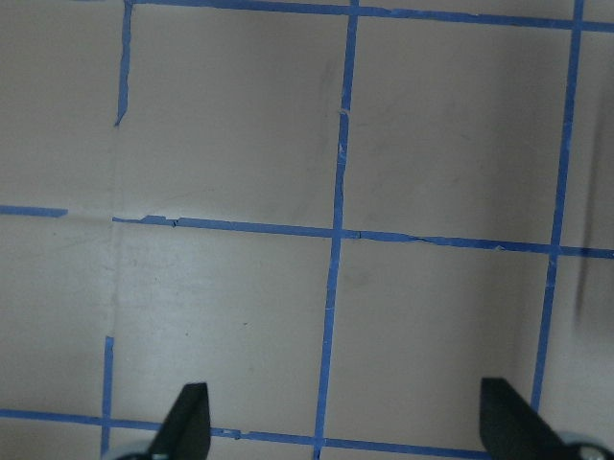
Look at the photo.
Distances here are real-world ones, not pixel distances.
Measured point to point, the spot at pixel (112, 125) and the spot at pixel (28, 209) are 5.4 inches apart.
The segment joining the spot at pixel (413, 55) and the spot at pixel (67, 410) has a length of 22.1 inches.
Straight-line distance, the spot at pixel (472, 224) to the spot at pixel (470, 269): 2.0 inches.
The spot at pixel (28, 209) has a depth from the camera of 19.6 inches.
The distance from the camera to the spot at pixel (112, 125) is 19.2 inches.
